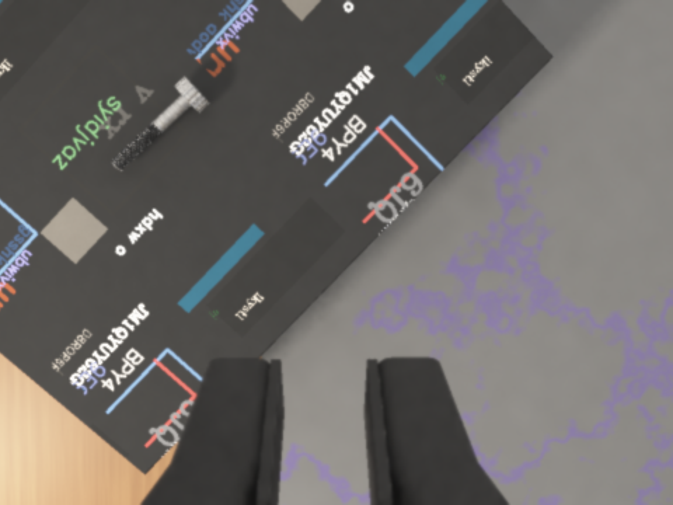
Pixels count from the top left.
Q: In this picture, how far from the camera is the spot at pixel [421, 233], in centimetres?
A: 27.1 cm.
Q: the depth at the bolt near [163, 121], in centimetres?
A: 19.5 cm.
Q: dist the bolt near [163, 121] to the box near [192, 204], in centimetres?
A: 3.1 cm.
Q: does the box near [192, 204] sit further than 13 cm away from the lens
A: Yes.
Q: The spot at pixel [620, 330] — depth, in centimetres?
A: 28.3 cm.
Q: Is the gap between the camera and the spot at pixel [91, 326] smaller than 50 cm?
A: Yes.
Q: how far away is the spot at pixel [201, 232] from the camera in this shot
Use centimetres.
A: 20.9 cm.
